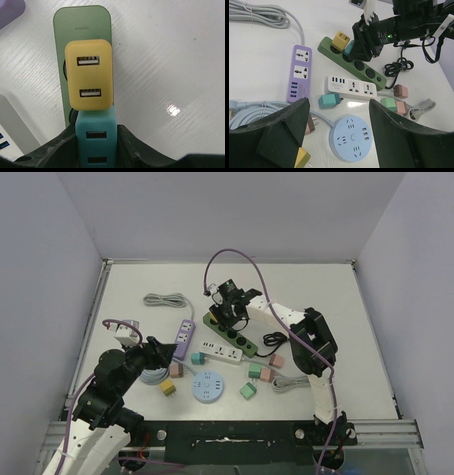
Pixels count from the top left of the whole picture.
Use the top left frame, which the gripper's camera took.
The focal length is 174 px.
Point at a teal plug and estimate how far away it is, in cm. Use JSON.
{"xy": [96, 147], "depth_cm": 10.8}
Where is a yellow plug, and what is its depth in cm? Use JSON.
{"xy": [89, 74], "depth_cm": 9.5}
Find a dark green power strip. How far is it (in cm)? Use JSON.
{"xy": [82, 17], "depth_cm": 12.9}
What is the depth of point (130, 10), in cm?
15.4
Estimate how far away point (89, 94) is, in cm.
9.9
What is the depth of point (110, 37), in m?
0.134
